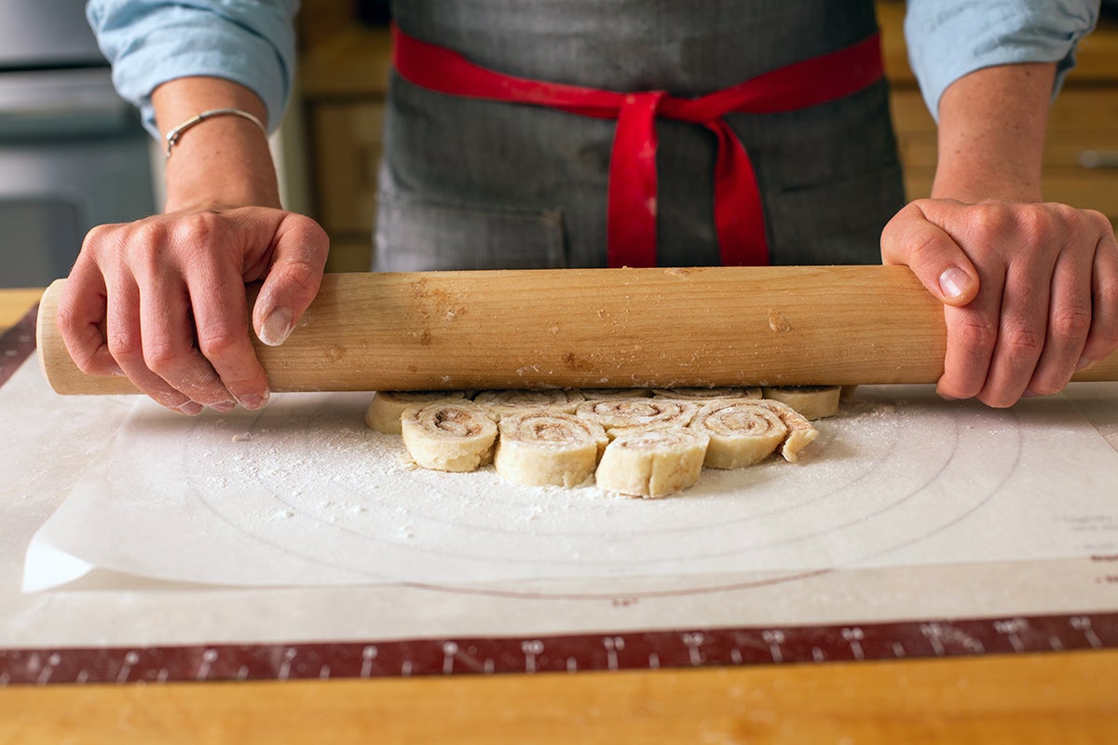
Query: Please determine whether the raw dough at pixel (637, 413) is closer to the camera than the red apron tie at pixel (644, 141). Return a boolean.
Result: true
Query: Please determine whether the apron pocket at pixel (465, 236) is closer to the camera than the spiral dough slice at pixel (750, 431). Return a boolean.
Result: false
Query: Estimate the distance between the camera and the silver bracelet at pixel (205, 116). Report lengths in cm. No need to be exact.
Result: 74
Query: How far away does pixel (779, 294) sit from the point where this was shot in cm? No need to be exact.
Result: 68
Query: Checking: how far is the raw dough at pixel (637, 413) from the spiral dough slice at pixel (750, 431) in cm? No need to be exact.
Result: 5
